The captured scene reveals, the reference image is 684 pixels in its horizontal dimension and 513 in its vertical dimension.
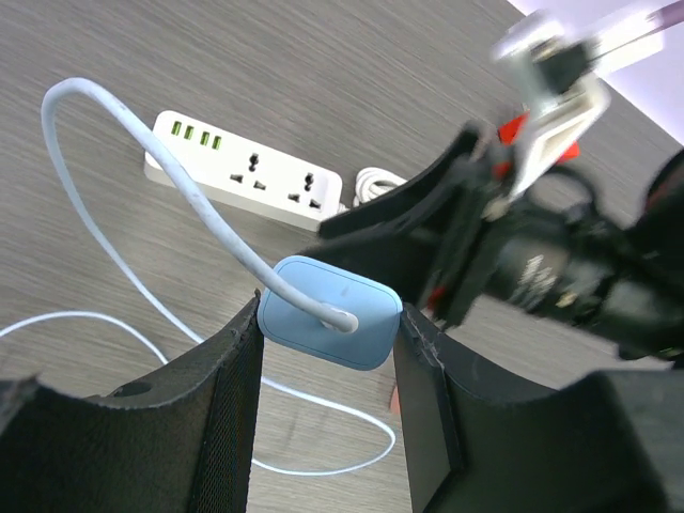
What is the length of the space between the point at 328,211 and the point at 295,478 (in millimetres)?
223

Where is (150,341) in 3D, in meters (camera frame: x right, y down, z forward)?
(-0.144, 0.062, 0.312)

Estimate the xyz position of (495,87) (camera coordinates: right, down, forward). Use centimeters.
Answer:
(19.1, -21.5, 52.2)

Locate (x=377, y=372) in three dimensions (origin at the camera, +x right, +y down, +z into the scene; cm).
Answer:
(3.2, 10.5, 38.8)

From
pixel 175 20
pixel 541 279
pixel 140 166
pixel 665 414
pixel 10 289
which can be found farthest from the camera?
pixel 175 20

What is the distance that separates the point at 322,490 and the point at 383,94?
1.263 ft

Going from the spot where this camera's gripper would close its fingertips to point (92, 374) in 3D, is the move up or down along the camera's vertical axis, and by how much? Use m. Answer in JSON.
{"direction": "down", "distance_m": 0.063}

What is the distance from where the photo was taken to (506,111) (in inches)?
20.60

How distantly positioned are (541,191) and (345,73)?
0.939ft

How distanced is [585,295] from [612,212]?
0.477 m

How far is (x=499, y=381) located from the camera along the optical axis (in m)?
0.077

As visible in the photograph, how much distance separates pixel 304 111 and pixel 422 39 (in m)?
0.192

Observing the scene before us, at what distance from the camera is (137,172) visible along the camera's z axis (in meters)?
0.328

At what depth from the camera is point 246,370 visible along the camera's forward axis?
105mm

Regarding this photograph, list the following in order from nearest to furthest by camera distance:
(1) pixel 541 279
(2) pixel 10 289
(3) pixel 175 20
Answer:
1. (1) pixel 541 279
2. (2) pixel 10 289
3. (3) pixel 175 20

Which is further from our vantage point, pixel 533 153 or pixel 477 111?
pixel 477 111

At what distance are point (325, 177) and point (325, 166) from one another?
0.040m

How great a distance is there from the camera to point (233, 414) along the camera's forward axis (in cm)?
9.2

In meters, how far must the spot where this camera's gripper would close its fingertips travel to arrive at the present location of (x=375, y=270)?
0.077

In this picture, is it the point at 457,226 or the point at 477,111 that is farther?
the point at 477,111

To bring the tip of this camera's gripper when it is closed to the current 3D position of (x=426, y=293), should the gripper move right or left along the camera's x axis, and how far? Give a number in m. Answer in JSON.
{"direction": "right", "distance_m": 0.046}

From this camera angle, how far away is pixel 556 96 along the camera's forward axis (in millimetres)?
167

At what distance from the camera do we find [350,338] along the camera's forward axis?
127 millimetres

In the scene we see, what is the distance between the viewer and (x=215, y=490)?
0.079 meters

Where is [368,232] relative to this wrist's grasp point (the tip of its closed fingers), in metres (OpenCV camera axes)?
(0.016, -0.032, 0.069)

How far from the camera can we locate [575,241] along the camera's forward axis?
0.200 m

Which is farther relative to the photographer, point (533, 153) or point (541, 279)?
point (541, 279)
